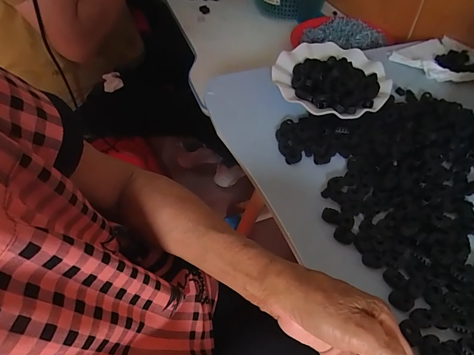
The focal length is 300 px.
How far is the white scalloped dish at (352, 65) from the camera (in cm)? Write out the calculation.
Edge pixels: (271, 71), (391, 87)
Actual span ≈ 18.9 cm
Span in the image = √((391 − 271)² + (87 − 71)²) = 121 px
Depth = focal length × actual span ÷ span in the image = 300 × 18.9 ÷ 121 = 46.9 cm
